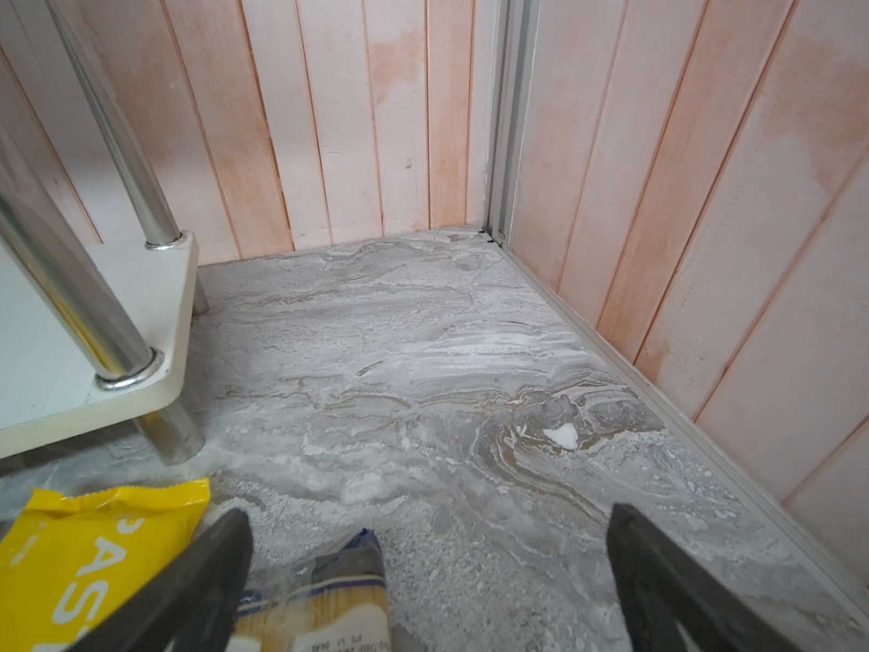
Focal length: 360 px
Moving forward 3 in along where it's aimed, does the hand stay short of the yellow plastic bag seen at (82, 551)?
no
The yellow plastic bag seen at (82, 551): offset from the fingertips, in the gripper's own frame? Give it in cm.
15.7 cm to the left; 7.9 cm down; 4.5 cm forward
